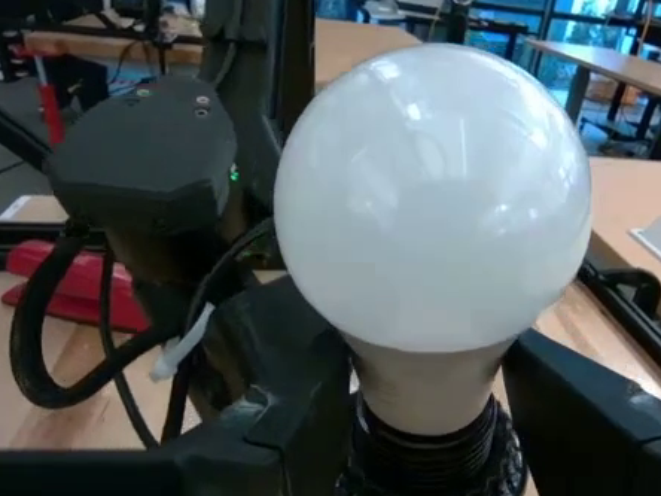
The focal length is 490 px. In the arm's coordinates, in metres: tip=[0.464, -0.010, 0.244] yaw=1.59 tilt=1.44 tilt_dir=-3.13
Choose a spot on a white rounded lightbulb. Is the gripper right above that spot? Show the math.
White rounded lightbulb: at (435, 224)
Spot straight below the gripper: (444, 345)
Offset right in the image ≈ -0.009 m
Offset up in the image ≈ -0.021 m, after correcting for the viewing angle (in raw pixels, the point is above the landing spot)
Image right, in the arm's axes = (cos(yaw), sin(yaw)) = (cos(1.59), sin(1.59)) = (-0.019, 1.000)
Image up, in the arm's axes = (-sin(yaw), cos(yaw)) = (-1.000, -0.019)
Move = offset right * image right + offset up * image up = -0.009 * (-0.019, 1.000) + (-0.021) * (-1.000, -0.019) = (0.021, -0.009) m
Target = tip + move = (0.464, -0.010) + (0.021, -0.009) = (0.485, -0.019) m
Distance to move = sqrt(0.021^2 + (-0.009)^2) = 0.023 m
Lined up (within 0.02 m)? 0.023 >= 0.02, so no
